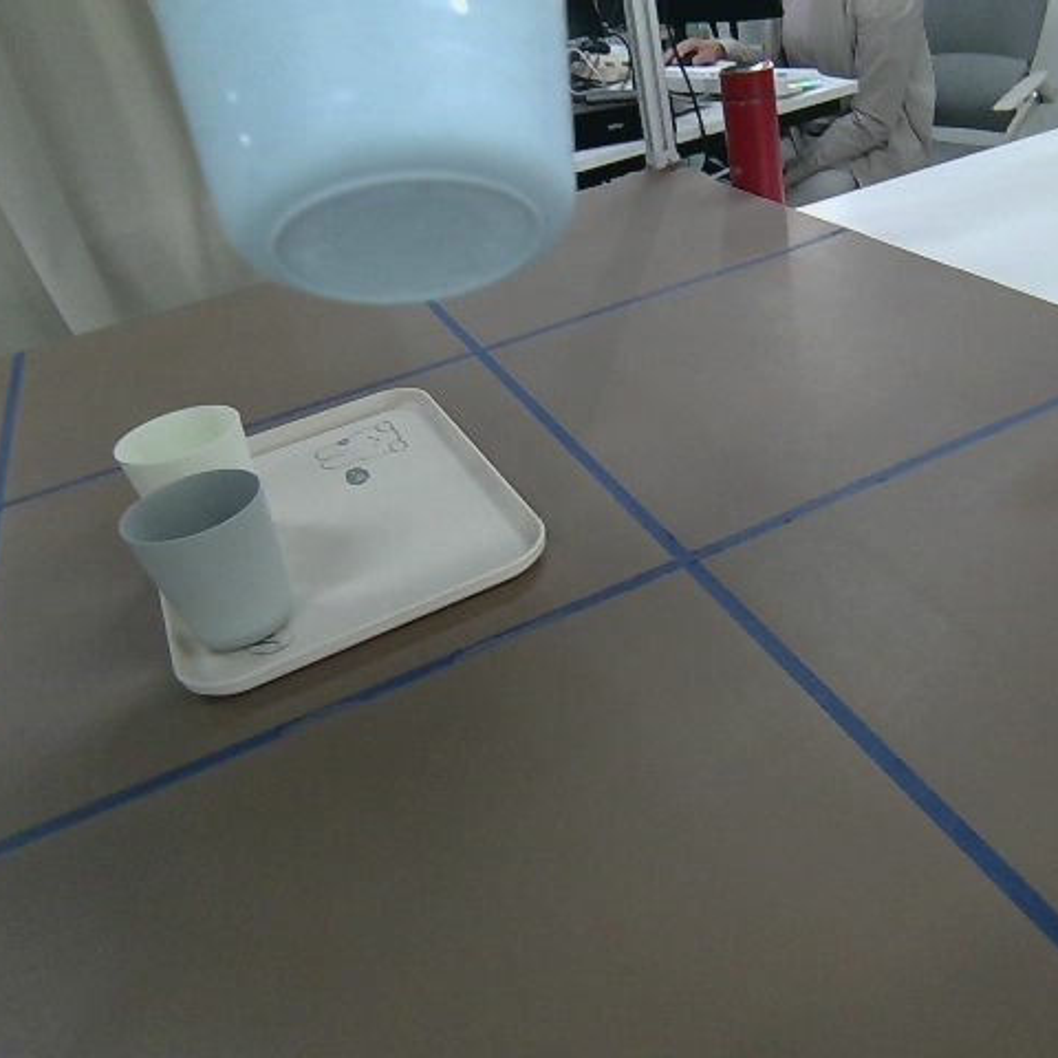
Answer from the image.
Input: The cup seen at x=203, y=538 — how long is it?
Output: Approximately 10.0 centimeters.
